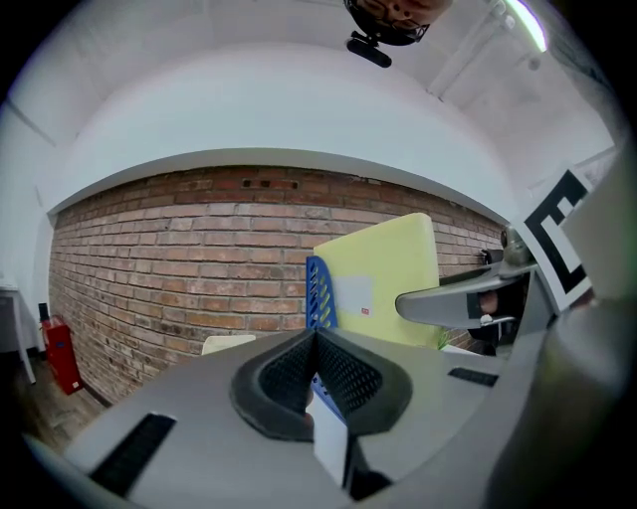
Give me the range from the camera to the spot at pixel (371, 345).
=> About 75 mm
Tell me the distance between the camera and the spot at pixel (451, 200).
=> About 668 mm
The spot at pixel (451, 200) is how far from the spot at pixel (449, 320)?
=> About 962 mm
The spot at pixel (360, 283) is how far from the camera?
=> About 202 mm
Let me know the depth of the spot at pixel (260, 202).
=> About 528 mm
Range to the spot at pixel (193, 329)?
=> About 422 mm
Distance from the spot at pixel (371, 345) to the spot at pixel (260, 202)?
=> About 573 mm
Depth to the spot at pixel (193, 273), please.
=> About 451 mm
